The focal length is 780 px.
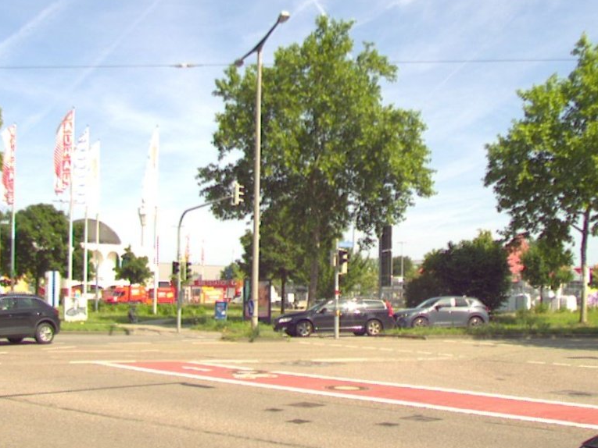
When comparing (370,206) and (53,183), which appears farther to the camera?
(53,183)

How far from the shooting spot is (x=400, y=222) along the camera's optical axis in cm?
3969

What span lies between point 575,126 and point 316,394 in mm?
33966

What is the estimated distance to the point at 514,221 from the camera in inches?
1785

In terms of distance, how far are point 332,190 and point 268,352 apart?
17516 mm

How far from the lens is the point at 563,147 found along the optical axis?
40.5 metres

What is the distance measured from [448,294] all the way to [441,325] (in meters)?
17.0

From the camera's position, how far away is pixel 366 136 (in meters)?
33.1

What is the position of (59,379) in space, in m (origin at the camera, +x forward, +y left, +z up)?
(14.38, 4.47, -2.83)

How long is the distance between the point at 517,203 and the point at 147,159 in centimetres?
2290

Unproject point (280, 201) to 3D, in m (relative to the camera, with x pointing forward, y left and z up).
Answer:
(37.89, 0.90, 1.01)

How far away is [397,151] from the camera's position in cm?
3638

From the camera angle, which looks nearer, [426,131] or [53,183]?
[426,131]

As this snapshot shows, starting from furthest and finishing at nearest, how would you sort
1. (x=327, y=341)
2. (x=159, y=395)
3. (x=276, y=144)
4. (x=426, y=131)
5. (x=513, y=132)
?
(x=513, y=132), (x=426, y=131), (x=276, y=144), (x=327, y=341), (x=159, y=395)

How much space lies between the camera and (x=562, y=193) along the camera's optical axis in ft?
126

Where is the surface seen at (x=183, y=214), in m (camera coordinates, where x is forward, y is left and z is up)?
(33.88, 5.00, 0.40)

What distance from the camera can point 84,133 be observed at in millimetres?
50016

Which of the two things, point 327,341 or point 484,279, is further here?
point 484,279

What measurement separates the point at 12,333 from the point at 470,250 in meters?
31.7

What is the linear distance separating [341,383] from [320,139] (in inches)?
904

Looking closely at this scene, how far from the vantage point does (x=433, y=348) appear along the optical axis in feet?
80.5

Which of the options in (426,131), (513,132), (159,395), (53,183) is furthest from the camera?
(53,183)

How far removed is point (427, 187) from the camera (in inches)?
1507
